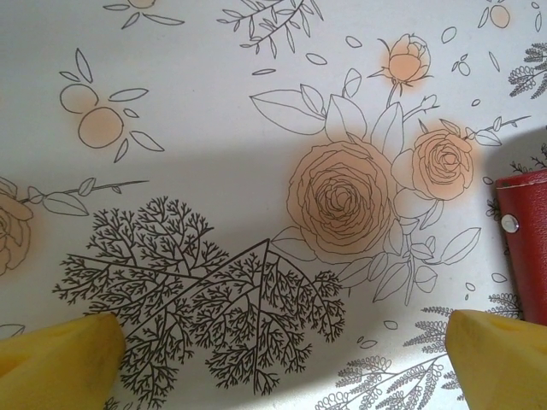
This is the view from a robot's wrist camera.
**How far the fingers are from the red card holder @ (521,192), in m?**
0.092

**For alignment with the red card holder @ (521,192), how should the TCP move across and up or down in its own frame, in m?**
0.081 to the right, then 0.027 up

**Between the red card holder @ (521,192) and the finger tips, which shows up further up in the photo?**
the red card holder @ (521,192)

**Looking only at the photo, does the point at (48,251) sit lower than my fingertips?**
no

